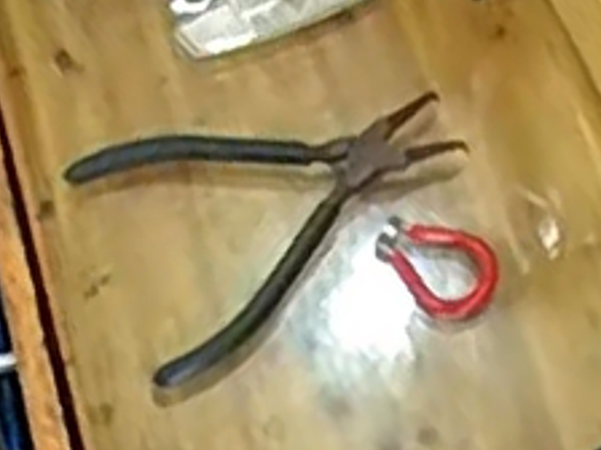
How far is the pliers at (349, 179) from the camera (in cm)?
62.6
